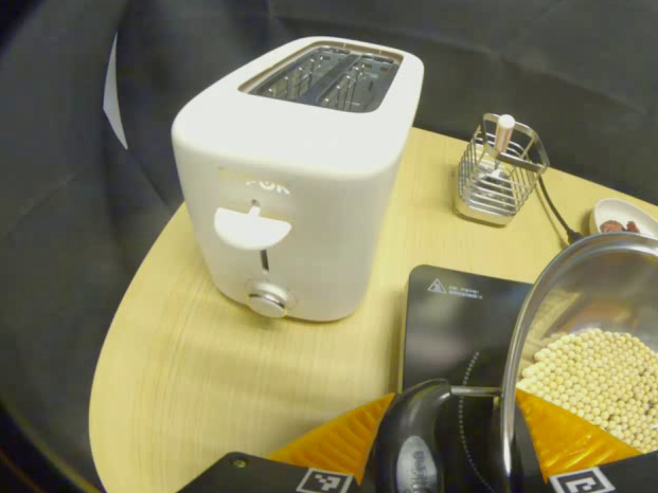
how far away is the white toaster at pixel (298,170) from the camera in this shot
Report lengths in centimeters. 14.7 cm
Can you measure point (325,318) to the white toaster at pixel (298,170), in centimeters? 14.7 cm
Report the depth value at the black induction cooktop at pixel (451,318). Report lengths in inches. 8.5 in
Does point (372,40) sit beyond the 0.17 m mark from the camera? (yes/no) Yes
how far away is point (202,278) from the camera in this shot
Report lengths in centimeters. 28.9 cm
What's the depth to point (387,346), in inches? 10.1 in
